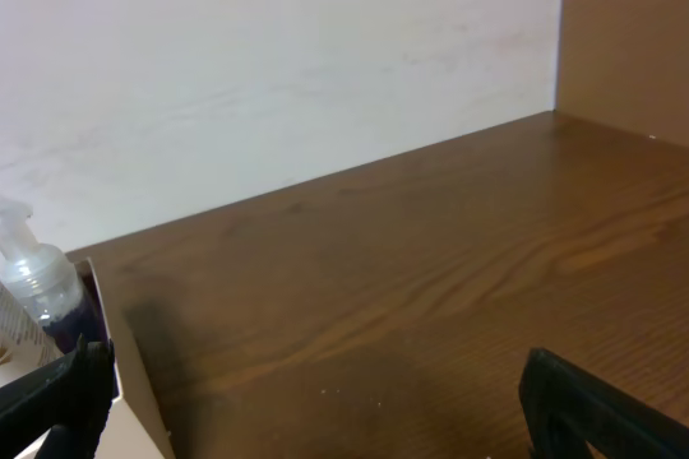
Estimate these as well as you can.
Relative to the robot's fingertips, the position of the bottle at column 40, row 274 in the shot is higher.
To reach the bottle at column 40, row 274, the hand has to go left.
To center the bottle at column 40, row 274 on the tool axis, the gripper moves 19.2 cm to the left and 7.7 cm down.
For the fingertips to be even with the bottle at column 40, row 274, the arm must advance 17.3 cm.
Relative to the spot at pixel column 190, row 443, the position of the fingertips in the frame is higher.
